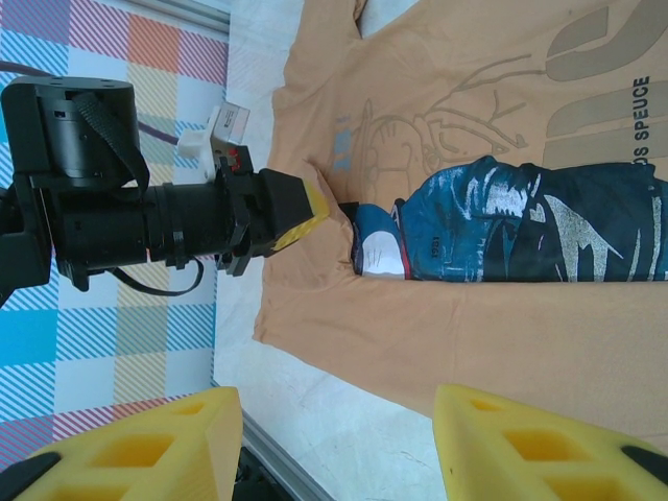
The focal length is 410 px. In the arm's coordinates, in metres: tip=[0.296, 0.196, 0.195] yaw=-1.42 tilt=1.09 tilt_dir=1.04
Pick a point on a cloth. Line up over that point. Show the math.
Cloth: pixel (487, 219)
Going straight down, the gripper lands at: (654, 351)
Gap right in the picture ≈ -0.084 m
Gap up in the picture ≈ 0.080 m
Picture right, in the arm's axes = (cos(yaw), sin(yaw)) = (cos(-1.42), sin(-1.42)) = (0.150, -0.989)
Picture up, in the arm's axes = (-sin(yaw), cos(yaw)) = (0.989, 0.150)
Move = gap right × picture right + gap up × picture up = -0.084 × (0.150, -0.989) + 0.080 × (0.989, 0.150) = (0.067, 0.095) m
New position = tip + move = (0.296, 0.196) + (0.067, 0.095) = (0.363, 0.291) m
Distance to move = √(0.067² + 0.095²) = 0.116 m
Lined up to begin with (within 0.02 m)? 0.116 ≥ 0.02, so no
